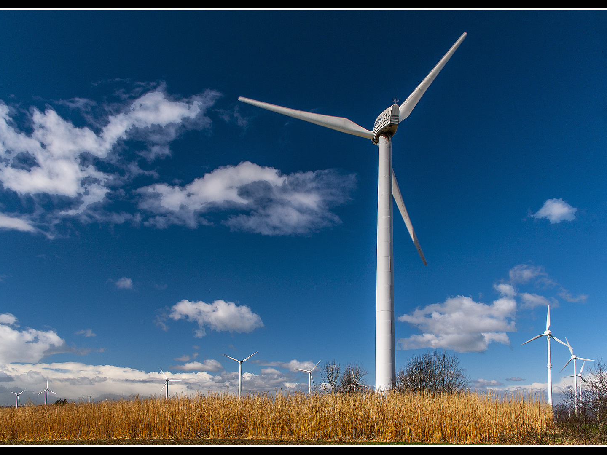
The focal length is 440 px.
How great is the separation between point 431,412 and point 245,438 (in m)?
10.2

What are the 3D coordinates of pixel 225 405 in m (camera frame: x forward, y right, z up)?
(26.28, -4.66, -10.69)

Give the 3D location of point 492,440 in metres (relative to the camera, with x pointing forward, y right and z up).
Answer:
(22.03, 9.35, -10.53)

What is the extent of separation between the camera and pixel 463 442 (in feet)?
72.4

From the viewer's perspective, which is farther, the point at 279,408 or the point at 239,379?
the point at 239,379

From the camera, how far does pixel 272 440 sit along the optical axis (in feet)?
75.7

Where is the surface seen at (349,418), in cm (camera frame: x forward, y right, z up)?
(2440, 252, -1053)

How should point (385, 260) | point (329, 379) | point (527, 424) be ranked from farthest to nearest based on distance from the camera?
1. point (329, 379)
2. point (385, 260)
3. point (527, 424)

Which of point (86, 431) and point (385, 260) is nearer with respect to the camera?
point (86, 431)

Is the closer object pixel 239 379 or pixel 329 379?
pixel 239 379

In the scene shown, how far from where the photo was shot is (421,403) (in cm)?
2397

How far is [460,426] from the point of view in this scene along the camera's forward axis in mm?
22510

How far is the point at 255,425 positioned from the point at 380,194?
21.3m

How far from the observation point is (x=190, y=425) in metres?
25.6

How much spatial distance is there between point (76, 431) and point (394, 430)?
64.6 feet

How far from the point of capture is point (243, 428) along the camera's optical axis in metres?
25.6

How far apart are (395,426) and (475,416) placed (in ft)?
13.5

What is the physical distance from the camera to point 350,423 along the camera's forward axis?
79.6 ft

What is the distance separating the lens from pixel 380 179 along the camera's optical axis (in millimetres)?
38744

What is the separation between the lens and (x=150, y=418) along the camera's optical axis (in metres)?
26.2

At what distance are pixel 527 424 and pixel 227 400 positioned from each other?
16.6m

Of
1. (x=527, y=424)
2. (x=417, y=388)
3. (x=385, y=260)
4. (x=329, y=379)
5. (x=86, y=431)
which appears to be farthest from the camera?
(x=329, y=379)

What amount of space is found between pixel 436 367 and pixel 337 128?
96.3 feet
